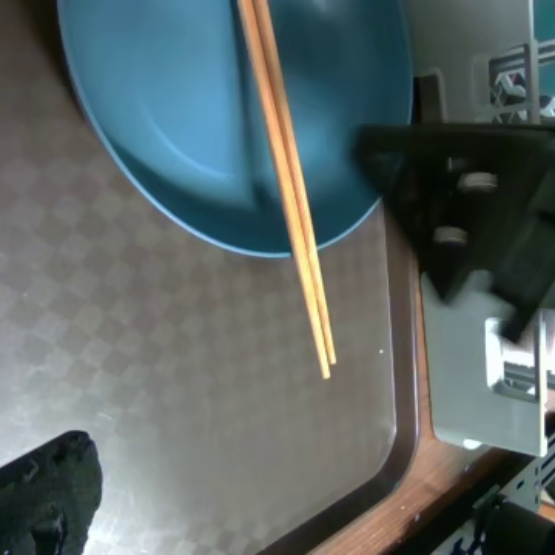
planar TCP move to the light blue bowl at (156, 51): 3.4 in left, then 2.5 in up
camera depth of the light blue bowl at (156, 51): 9.9 in
